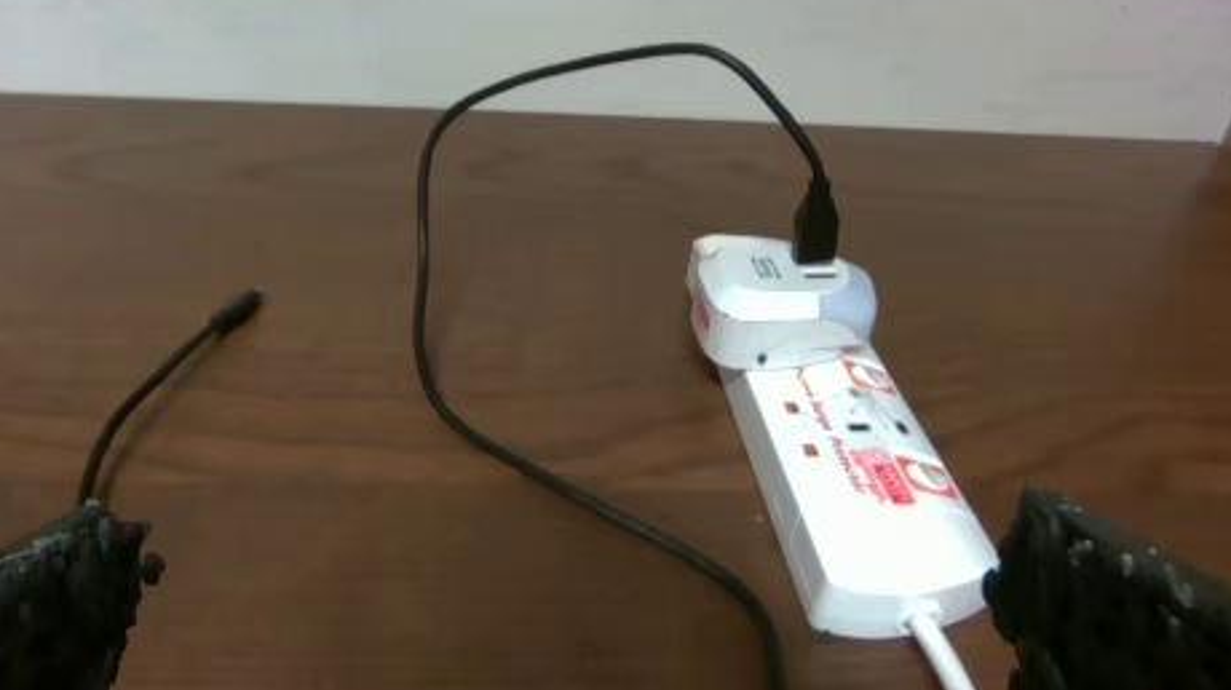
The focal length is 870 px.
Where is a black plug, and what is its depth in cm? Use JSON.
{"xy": [817, 215], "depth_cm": 34.0}
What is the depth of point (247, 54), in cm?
57.7
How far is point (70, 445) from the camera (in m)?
0.322
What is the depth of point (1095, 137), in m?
0.629
